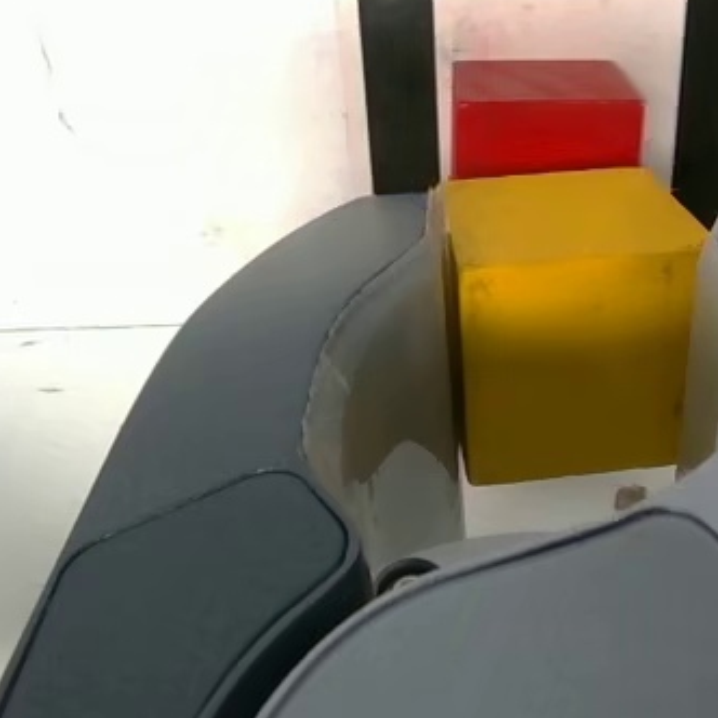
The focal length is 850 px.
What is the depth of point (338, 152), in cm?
22.0
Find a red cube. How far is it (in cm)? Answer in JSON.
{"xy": [546, 117], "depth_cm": 17.8}
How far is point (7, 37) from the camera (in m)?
0.205
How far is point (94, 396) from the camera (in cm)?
25.3
